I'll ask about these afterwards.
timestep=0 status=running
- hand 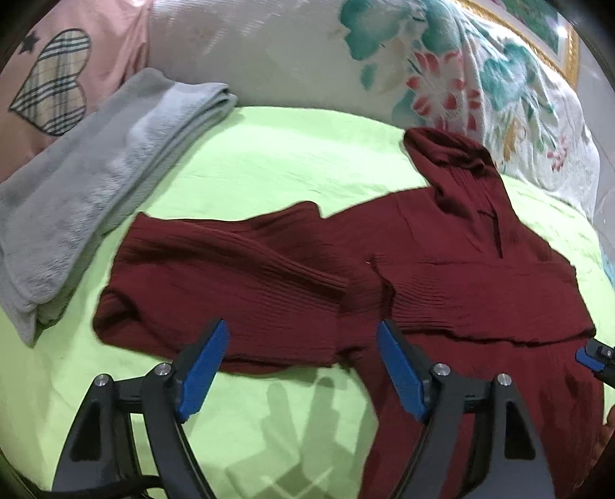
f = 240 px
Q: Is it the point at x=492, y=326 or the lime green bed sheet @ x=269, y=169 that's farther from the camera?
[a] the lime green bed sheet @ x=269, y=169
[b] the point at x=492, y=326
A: [a]
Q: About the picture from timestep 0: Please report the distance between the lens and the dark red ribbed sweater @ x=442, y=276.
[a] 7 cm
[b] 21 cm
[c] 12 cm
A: [b]
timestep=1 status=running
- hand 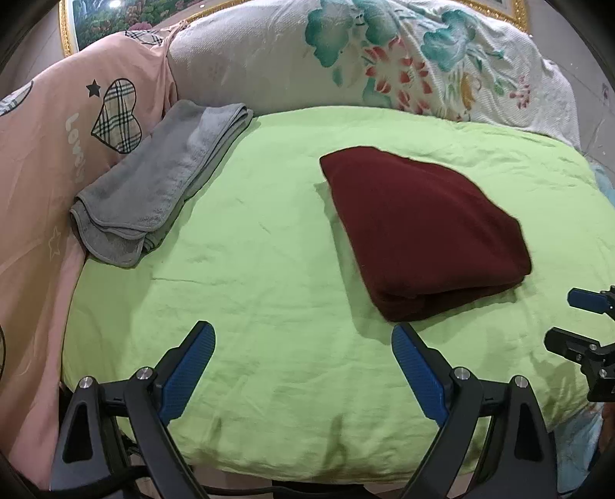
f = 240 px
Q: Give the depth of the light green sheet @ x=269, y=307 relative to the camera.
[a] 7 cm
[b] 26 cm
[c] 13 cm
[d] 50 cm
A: [b]
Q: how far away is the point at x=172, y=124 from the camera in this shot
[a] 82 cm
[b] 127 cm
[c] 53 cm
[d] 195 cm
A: [c]
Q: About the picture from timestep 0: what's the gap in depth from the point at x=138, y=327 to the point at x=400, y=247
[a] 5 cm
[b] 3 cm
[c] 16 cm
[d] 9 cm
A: [d]
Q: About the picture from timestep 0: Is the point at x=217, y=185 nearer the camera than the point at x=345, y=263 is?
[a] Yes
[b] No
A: [b]
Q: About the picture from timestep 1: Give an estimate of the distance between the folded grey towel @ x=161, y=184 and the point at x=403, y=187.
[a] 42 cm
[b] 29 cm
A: [a]
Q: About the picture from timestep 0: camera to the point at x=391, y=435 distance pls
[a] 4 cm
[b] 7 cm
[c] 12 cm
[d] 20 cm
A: [c]
